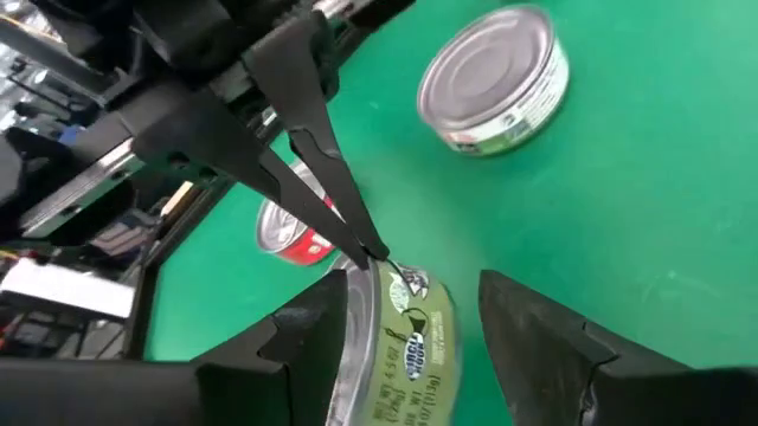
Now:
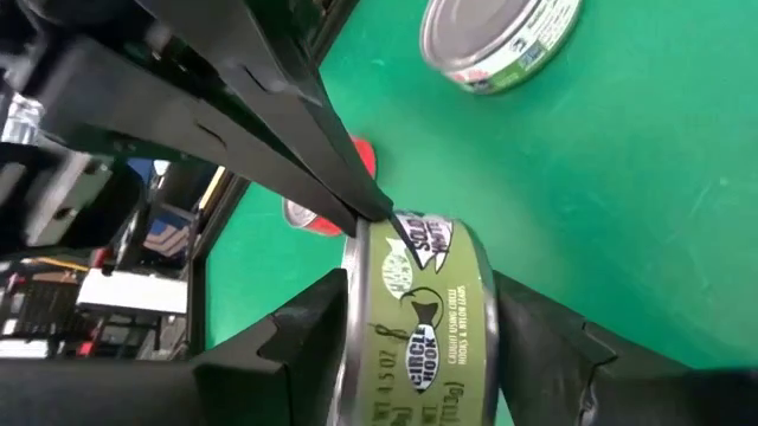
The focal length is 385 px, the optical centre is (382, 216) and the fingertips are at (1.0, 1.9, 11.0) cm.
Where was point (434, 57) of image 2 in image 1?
[428, 113]
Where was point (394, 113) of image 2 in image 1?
[381, 155]
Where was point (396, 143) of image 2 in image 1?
[378, 183]
